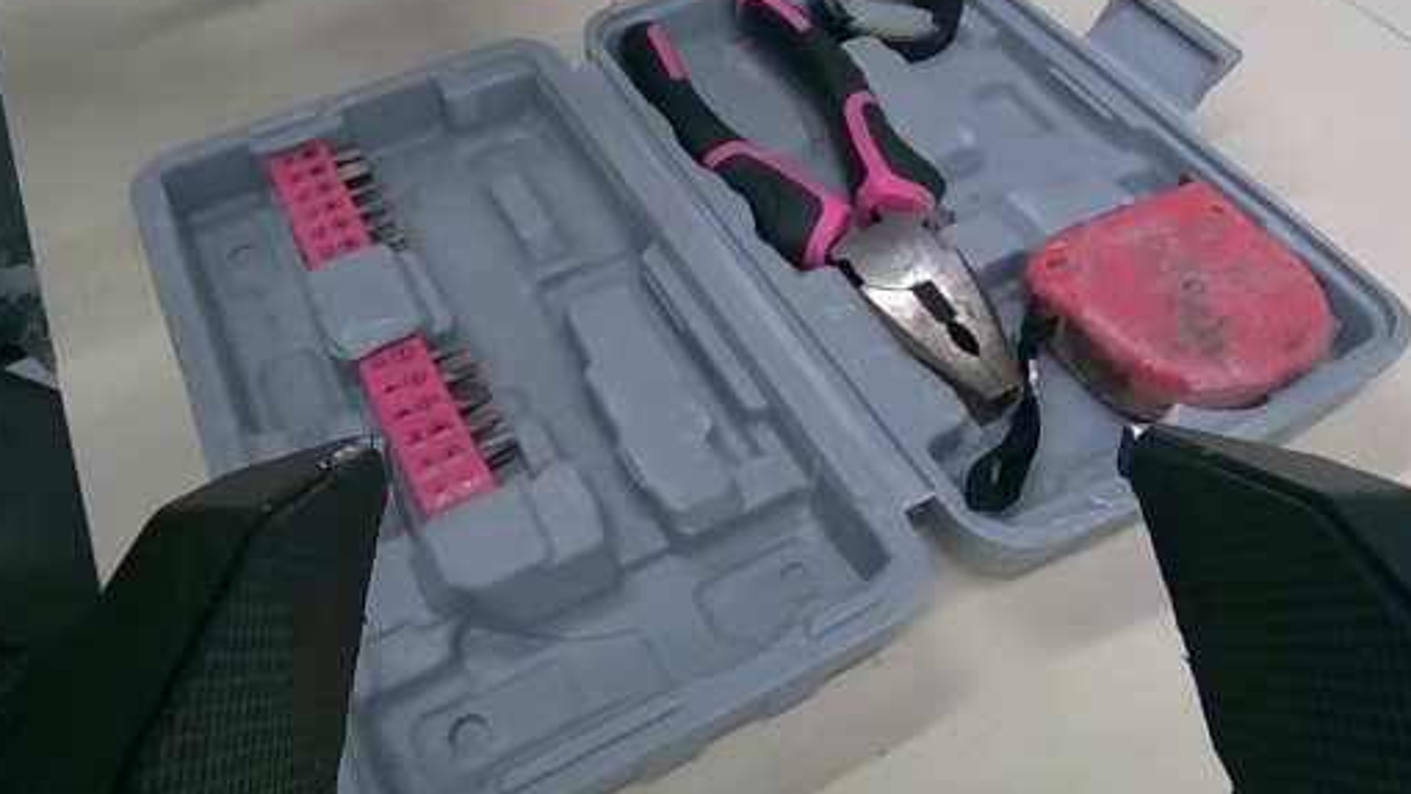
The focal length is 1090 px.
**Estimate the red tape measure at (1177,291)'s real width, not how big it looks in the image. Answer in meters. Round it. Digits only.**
0.06

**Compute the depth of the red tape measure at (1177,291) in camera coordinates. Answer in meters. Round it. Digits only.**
0.24

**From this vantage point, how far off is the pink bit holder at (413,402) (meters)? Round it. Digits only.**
0.24

